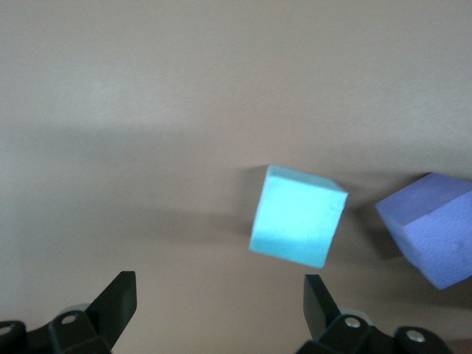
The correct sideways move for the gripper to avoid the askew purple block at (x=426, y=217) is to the left.
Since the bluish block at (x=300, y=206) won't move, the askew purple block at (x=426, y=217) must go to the left in the image to meet it.
